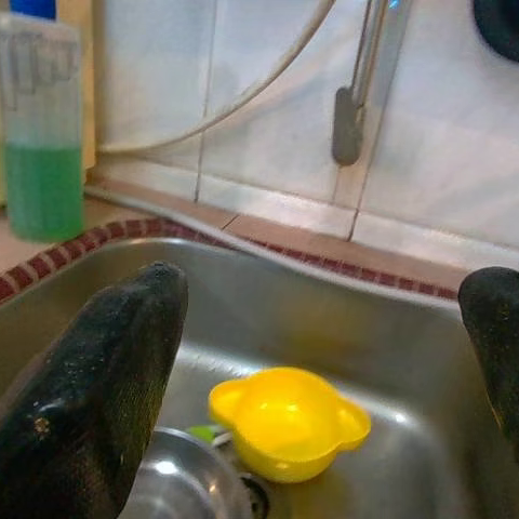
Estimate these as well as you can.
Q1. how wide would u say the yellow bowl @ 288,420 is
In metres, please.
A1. I'd estimate 0.109 meters.

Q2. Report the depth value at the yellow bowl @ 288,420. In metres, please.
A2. Roughly 0.402 meters from the viewpoint.

